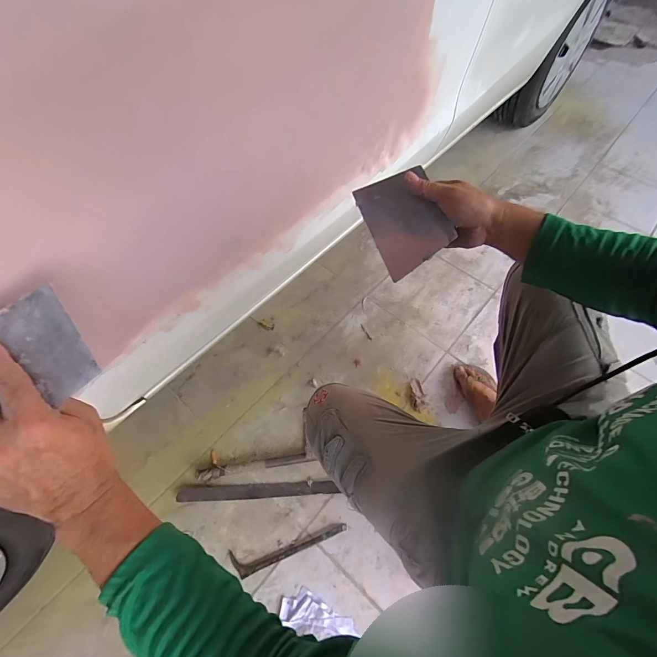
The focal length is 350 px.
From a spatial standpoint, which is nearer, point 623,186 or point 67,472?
point 67,472

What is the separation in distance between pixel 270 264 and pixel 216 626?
1.773ft

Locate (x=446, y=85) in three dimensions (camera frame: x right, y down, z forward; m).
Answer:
(0.279, -0.575, 0.831)

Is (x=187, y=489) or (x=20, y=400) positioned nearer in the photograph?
(x=20, y=400)

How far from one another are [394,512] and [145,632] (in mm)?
369

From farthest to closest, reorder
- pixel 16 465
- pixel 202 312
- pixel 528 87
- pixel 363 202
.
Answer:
pixel 528 87 > pixel 202 312 > pixel 363 202 > pixel 16 465

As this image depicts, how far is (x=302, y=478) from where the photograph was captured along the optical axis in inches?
33.53

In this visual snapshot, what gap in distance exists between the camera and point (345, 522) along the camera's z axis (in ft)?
2.637

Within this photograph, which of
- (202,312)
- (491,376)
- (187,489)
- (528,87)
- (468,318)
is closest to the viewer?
(202,312)

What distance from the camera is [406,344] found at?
1.054 m

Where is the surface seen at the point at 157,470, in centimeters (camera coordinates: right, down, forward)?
(-42.5, 35.2, 87.0)

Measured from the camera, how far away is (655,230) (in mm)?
1393

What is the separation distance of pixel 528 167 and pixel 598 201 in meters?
0.301

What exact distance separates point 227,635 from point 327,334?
0.813 meters

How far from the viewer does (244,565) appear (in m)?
0.760

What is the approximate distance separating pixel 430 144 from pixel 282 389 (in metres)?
0.743

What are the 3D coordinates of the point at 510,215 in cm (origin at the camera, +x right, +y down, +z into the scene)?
(23.1, -14.3, 44.5)

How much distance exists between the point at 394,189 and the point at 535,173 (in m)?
1.338

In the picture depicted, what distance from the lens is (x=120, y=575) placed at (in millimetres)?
278

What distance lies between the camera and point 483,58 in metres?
0.829

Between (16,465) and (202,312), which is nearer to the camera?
(16,465)

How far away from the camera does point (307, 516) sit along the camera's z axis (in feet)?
2.673

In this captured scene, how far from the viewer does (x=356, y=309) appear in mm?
1114
